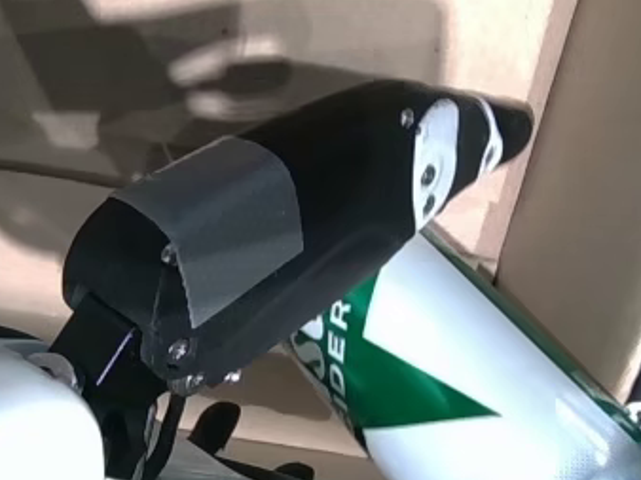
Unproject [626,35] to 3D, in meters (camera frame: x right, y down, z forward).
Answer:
(0.089, -0.060, 0.221)

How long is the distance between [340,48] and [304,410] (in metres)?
0.139

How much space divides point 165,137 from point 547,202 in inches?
5.13

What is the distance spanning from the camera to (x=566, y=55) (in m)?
0.251

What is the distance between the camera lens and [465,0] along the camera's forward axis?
24.4cm

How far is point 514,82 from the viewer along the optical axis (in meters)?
0.255

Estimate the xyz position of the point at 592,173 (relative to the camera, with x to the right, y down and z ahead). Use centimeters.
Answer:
(8.3, -2.0, 23.0)

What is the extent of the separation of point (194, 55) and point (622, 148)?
135mm

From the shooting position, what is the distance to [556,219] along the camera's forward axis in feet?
0.813

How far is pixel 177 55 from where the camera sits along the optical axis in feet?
0.793

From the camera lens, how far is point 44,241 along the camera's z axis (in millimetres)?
263

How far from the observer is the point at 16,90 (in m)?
0.241

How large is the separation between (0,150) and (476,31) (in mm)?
165

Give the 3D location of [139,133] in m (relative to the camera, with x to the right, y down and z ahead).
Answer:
(-0.061, -0.036, 0.251)

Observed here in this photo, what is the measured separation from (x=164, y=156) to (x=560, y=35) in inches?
5.47

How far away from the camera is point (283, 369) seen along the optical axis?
0.928 ft

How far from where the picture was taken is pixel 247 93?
249 mm

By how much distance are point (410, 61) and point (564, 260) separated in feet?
0.268
